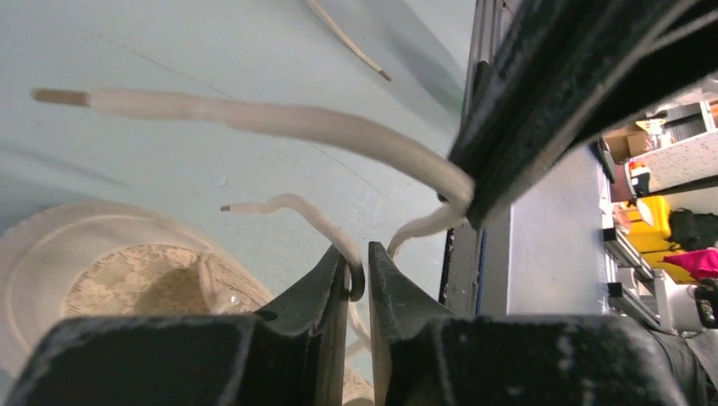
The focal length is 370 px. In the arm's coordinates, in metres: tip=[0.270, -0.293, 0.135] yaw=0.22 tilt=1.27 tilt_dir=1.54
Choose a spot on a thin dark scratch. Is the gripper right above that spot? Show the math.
Thin dark scratch: at (85, 30)
Where the gripper would land: (235, 273)
Offset right in the picture ≈ -0.108 m
Offset up in the picture ≈ 0.137 m
Picture right, in the arm's axes = (cos(yaw), sin(yaw)) = (cos(0.22), sin(0.22)) = (0.976, 0.218)
Picture up, in the arm's axes = (-sin(yaw), cos(yaw)) = (-0.218, 0.976)
Move = offset right · picture right + offset up · picture up = -0.108 · (0.976, 0.218) + 0.137 · (-0.218, 0.976) = (-0.135, 0.110) m
New position = tip + move = (0.270, -0.293) + (-0.135, 0.110) = (0.135, -0.183) m
Distance to move = √((-0.135)² + 0.110²) = 0.174 m
Lined up (within 0.02 m)? 0.174 ≥ 0.02, so no
